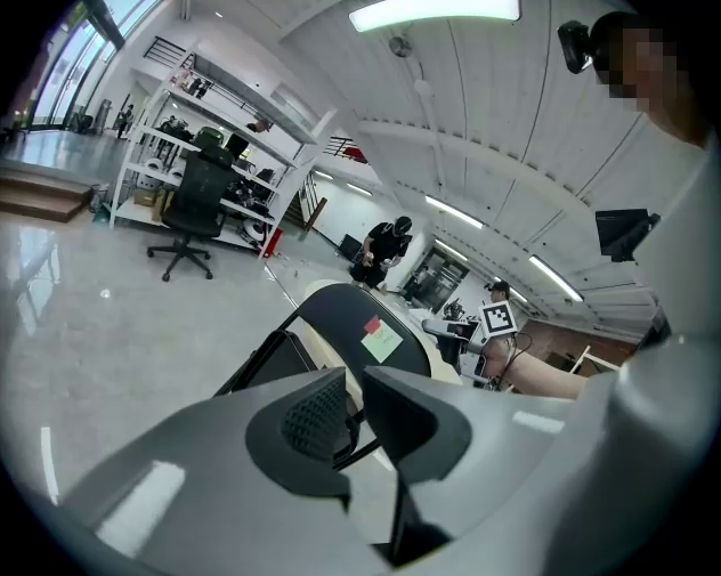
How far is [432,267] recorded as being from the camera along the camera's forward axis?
17.138 ft

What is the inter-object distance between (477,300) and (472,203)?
3.07 metres

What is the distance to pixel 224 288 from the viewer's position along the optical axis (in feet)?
4.50

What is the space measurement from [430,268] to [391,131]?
4005 millimetres

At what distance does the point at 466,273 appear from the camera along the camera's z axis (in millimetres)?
4878

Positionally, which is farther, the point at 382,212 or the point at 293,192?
the point at 382,212

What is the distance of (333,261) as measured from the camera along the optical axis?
4887 mm

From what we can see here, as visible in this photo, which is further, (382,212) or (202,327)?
(382,212)

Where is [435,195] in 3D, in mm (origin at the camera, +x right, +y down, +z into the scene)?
(1752, -2142, 3565)

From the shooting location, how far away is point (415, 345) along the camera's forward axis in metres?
0.38

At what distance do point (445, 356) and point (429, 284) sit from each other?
207.63 inches

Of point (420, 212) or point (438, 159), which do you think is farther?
point (420, 212)

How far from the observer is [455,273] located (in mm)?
4980

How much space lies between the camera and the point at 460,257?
16.104ft

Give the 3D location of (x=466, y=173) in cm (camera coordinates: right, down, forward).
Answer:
(168.5, -179.4, 220.1)

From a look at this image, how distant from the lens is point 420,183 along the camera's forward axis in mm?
3466

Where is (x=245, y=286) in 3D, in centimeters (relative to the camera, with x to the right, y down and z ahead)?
(-120.7, -0.9, 161.0)

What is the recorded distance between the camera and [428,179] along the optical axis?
3.12 meters

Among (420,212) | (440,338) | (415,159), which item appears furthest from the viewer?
(420,212)

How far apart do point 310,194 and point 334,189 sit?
0.90 m

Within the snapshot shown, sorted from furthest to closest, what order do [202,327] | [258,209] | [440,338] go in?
[258,209], [202,327], [440,338]

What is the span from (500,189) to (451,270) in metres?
3.27

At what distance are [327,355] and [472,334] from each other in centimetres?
35.7
